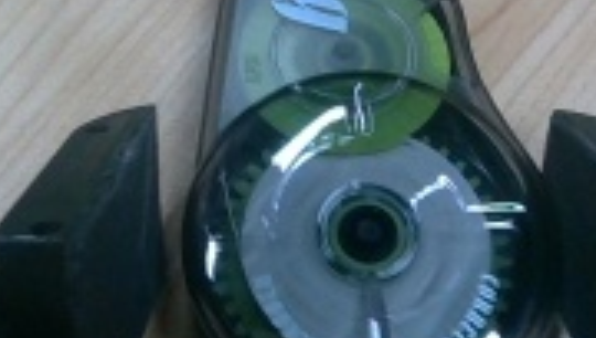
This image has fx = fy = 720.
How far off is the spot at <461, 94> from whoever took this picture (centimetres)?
9.6

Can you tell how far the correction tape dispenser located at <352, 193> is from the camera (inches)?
3.3

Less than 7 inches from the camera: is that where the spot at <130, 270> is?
yes

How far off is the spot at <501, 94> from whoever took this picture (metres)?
0.118

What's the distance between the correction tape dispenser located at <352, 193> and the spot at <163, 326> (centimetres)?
3.3

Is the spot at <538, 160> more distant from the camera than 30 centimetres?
no

